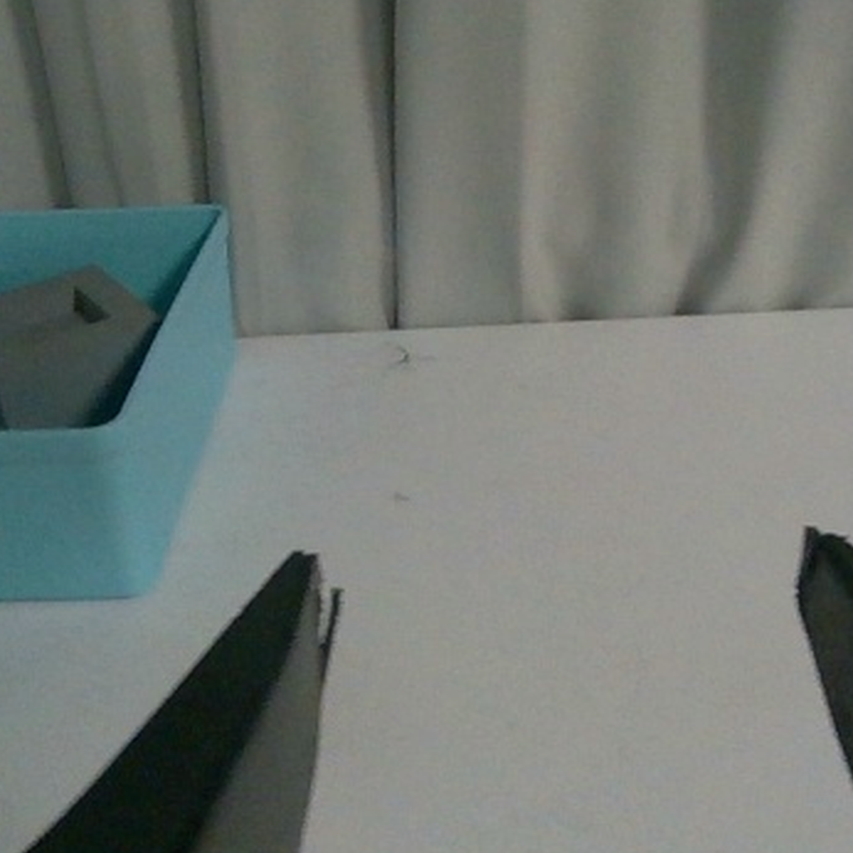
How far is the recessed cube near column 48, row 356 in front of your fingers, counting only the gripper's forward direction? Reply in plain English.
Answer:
34.2 cm more.
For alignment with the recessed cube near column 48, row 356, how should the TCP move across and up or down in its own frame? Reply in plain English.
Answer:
The sideways and vertical offset from the gripper's axis to the recessed cube near column 48, row 356 is 20.4 cm left and 17.9 cm down.
